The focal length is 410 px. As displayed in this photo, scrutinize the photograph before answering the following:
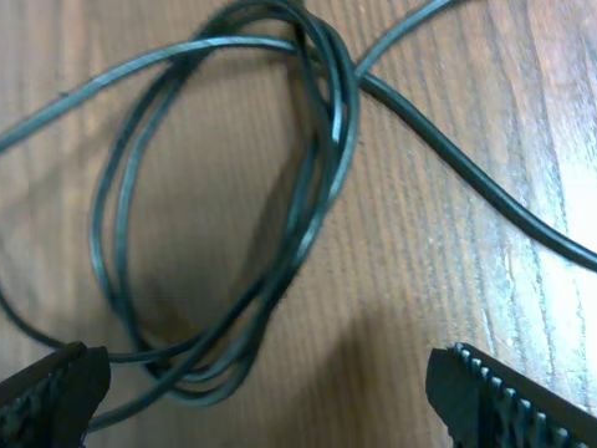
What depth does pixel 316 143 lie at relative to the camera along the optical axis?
150mm

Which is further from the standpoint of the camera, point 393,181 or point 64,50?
point 64,50

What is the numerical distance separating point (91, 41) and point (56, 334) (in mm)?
140

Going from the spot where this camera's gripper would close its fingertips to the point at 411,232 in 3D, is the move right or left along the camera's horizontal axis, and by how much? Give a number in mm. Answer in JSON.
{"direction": "right", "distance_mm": 45}

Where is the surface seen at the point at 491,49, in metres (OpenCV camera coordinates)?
(0.062, -0.057, 0.135)

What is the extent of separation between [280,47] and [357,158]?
5.3cm

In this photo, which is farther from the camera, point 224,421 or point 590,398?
point 224,421

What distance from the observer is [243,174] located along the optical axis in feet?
0.518

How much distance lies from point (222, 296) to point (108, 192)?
0.073m

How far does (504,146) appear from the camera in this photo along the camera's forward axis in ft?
0.432

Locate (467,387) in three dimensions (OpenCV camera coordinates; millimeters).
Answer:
(32, 31, 79)

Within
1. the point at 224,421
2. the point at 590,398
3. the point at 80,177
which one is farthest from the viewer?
the point at 80,177

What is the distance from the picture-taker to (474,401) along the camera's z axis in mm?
76

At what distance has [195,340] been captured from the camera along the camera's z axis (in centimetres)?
15.6

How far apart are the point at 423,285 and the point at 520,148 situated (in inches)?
2.06

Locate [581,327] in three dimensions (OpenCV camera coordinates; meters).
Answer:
(0.082, 0.030, 0.122)

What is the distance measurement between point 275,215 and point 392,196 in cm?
4.3

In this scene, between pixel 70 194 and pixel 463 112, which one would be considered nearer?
pixel 463 112

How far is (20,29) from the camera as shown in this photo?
0.203 metres

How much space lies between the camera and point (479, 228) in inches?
5.20

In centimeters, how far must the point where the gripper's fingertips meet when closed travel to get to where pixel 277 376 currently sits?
5.7

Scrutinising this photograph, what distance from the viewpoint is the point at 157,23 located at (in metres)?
0.176

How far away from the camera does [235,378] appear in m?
0.151

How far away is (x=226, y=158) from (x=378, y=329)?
0.086 meters

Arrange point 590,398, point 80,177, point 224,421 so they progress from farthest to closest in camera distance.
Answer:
point 80,177, point 224,421, point 590,398

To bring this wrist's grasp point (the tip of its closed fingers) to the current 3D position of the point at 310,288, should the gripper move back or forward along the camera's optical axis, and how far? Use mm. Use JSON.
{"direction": "forward", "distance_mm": 52}

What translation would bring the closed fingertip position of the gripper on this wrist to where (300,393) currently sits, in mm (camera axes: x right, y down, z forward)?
(8, 27, 50)
